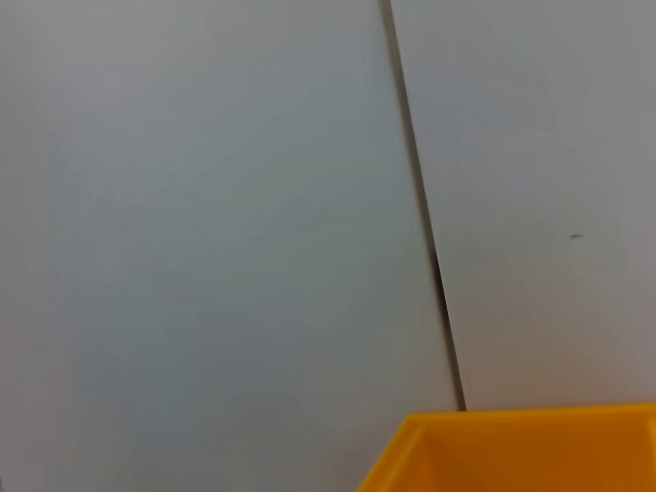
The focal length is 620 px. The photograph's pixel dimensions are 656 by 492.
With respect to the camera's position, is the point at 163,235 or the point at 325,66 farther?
the point at 163,235

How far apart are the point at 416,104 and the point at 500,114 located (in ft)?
0.153

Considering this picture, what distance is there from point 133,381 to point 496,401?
25.8 centimetres

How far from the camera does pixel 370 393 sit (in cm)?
39.0

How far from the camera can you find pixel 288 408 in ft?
1.355

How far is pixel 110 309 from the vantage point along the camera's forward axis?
1.493 feet

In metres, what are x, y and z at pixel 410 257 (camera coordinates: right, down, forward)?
(0.045, 0.006, 0.368)

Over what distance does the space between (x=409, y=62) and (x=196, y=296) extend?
0.687 ft

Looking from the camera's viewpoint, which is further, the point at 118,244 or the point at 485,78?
the point at 118,244

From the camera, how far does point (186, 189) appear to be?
0.417 meters

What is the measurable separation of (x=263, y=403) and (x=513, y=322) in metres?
0.175

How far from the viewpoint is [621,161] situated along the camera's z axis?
0.316 m

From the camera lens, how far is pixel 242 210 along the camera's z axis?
404 millimetres

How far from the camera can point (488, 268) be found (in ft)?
1.151

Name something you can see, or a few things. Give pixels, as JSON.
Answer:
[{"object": "bin", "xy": [533, 451]}]

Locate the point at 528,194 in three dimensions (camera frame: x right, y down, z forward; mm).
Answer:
(104, -29, 335)

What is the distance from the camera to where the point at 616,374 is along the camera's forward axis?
0.336 m

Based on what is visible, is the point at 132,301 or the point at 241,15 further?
the point at 132,301
